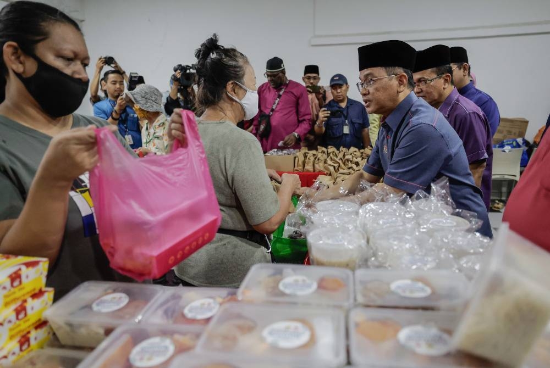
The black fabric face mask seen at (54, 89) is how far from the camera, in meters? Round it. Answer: 0.80 meters, roughly.
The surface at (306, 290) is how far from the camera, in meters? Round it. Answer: 0.68 meters, roughly.
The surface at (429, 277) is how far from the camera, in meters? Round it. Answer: 0.68 meters, roughly.
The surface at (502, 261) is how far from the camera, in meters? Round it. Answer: 0.49 meters, roughly.
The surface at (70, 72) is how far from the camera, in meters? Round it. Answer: 0.81 meters, roughly.
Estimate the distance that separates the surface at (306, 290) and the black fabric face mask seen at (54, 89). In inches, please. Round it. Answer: roughly 24 inches
